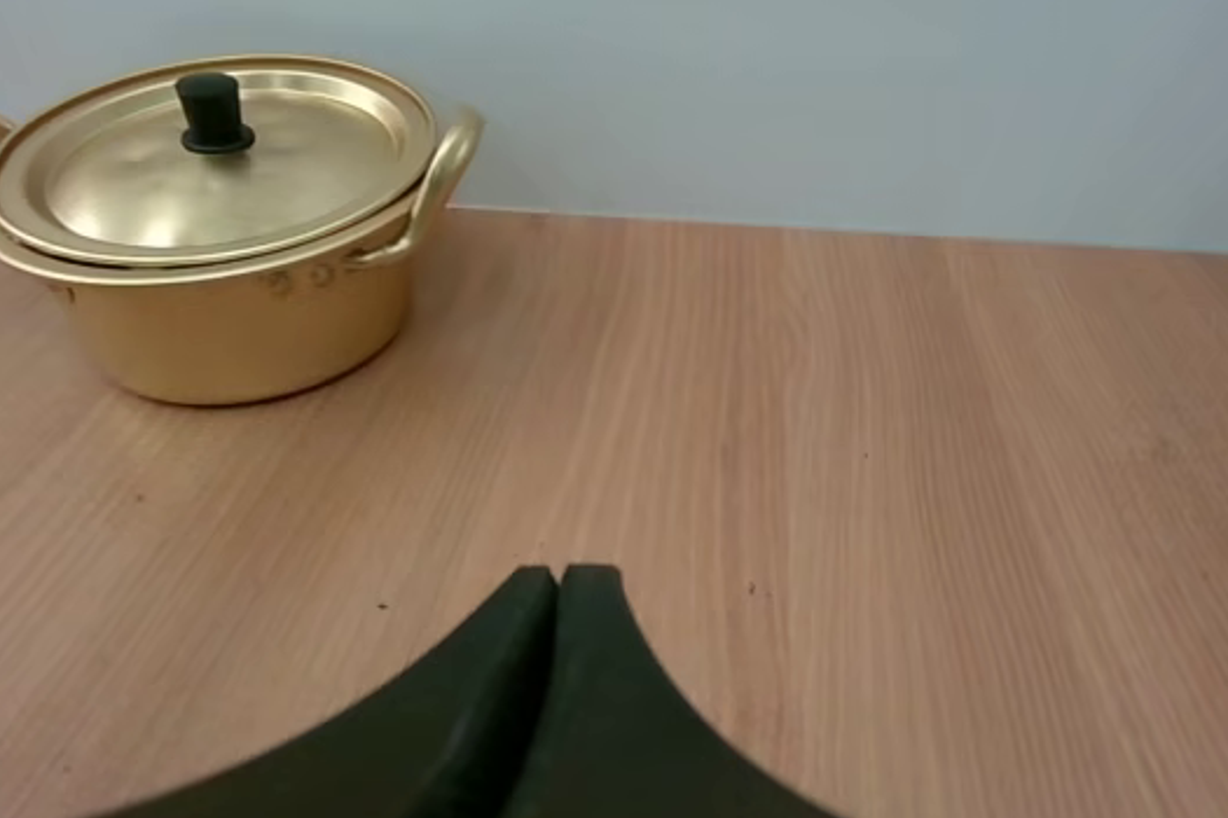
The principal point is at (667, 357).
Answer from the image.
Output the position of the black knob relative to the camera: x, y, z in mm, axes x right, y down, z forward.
(-176, -101, 343)
